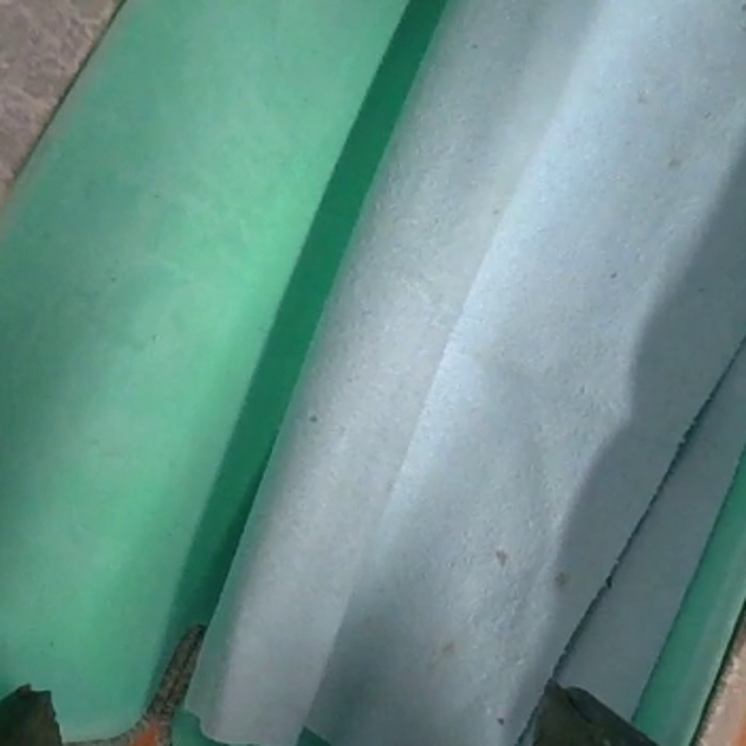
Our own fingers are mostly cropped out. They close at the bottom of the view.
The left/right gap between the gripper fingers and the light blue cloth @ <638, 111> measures 5 centimeters right.
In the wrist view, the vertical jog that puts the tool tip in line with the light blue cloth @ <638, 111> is 6 centimeters up.
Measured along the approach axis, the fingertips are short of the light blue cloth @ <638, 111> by 7 centimeters.
